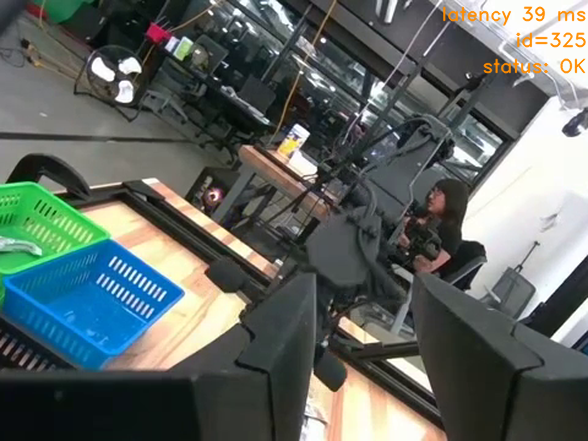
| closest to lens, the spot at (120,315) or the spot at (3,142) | The spot at (120,315) |
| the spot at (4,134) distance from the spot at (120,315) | 2.5 m |
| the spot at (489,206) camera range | 3.7 m |
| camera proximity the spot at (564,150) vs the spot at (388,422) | The spot at (388,422) |
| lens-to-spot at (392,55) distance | 3.7 m |
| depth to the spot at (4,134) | 2.4 m |
